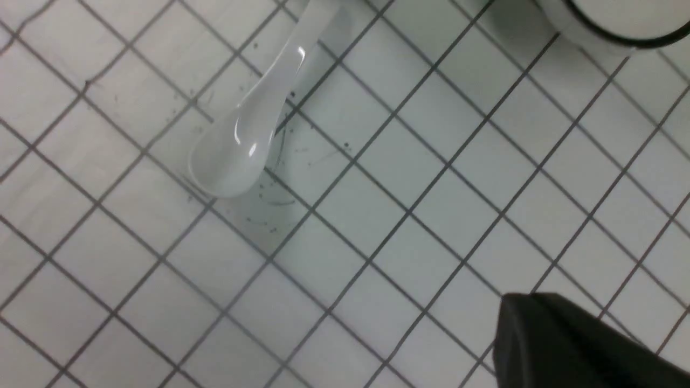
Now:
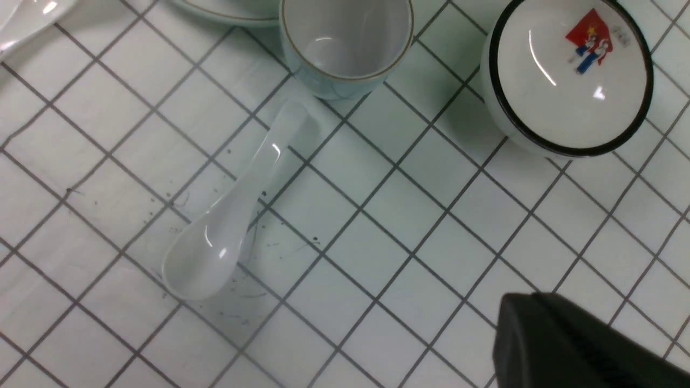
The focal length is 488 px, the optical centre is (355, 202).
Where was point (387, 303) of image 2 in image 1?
[420, 215]
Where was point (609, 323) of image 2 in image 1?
[652, 242]
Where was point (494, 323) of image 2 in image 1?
[532, 238]
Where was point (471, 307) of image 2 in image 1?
[509, 222]
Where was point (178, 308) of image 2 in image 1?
[204, 213]
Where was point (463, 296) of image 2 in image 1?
[501, 210]
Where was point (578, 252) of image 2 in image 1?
[622, 166]
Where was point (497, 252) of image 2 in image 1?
[538, 164]
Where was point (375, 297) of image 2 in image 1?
[408, 209]
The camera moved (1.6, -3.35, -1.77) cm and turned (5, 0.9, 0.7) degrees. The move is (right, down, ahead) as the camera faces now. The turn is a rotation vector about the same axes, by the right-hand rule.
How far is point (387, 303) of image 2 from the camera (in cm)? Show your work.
Match in image 1: (420, 215)
Lens distortion: small
With the camera's turn undone = (420, 215) rotated by (-5, -0.9, -0.7) degrees = (413, 257)
Parallax in y = 257 - 303 = -46 px
Pixels from centre = 257 - 202 = 55 px
Depth = (focal length * move down - pixels from centre * move ahead) / parallax = (488 * (-3.35) - 55 * (-1.77)) / (-46) = (-1634.8 - (-97.35)) / (-46) = -1537.45 / (-46) = 33.4 cm
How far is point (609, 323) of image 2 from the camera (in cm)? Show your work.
Match in image 1: (652, 242)
Lens distortion: small
With the camera's turn undone = (652, 242) rotated by (-5, -0.9, -0.7) degrees = (645, 281)
Parallax in y = 281 - 323 = -42 px
Pixels from centre = 281 - 202 = 79 px
Depth = (focal length * move down - pixels from centre * move ahead) / parallax = (488 * (-3.35) - 79 * (-1.77)) / (-42) = (-1634.8 - (-139.83)) / (-42) = -1494.97 / (-42) = 35.6 cm
